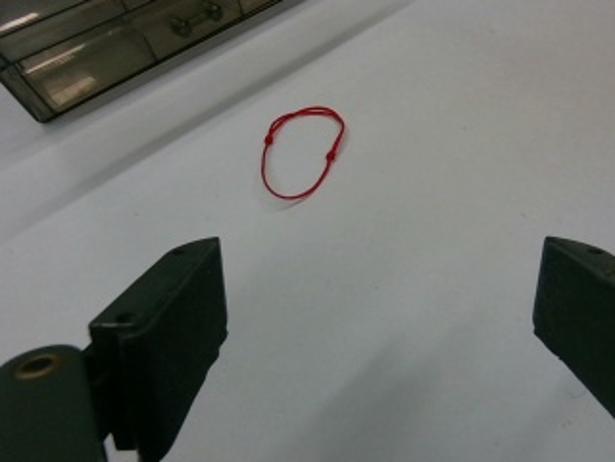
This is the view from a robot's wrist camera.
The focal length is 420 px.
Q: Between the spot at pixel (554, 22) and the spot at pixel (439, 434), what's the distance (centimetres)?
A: 26.5 cm
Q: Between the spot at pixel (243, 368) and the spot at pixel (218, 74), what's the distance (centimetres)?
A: 20.5 cm
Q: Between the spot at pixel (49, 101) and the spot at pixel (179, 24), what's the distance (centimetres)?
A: 9.6 cm
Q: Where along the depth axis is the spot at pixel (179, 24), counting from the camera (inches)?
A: 11.4 in
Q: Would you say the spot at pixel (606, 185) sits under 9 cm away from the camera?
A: nope
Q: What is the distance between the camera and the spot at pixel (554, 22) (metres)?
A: 0.256 m
